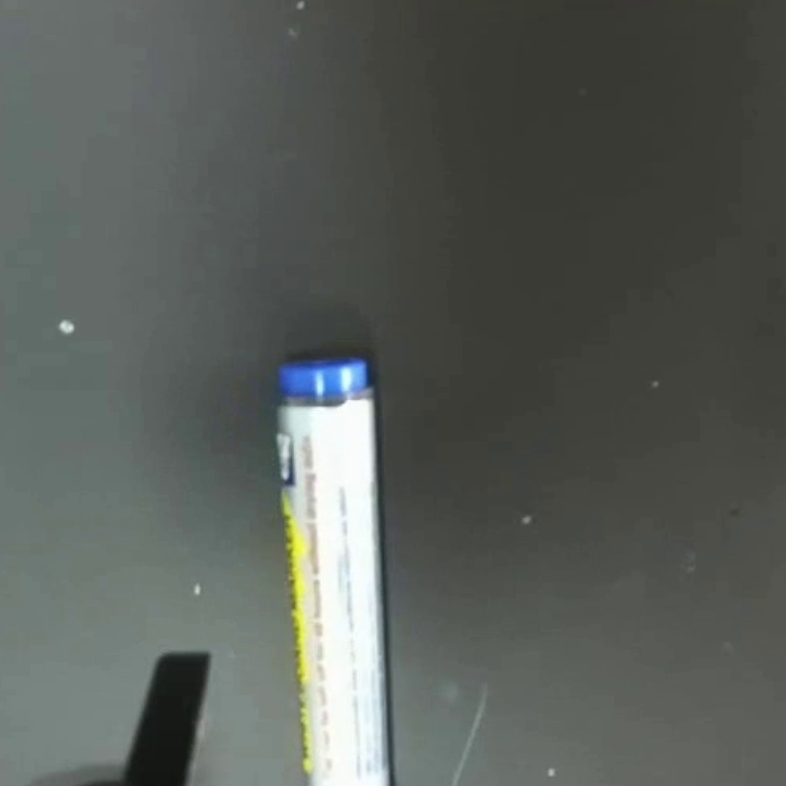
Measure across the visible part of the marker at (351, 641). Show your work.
Physical size ≈ 1.9 cm
Edge pixels: (296, 645), (388, 639)
Size in the image = √((388 − 296)² + (645 − 639)²) = 92 px
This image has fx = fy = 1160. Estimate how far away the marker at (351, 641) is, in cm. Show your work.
Distance = focal length × physical size ÷ size in the image = 1160 × 1.9 ÷ 92 = 24.0 cm
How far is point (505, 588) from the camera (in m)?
0.243
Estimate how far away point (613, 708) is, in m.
0.250
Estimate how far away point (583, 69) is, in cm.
21.6
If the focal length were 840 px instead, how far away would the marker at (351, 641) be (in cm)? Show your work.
Distance = focal length × physical size ÷ size in the image = 840 × 1.9 ÷ 92 = 17.3 cm
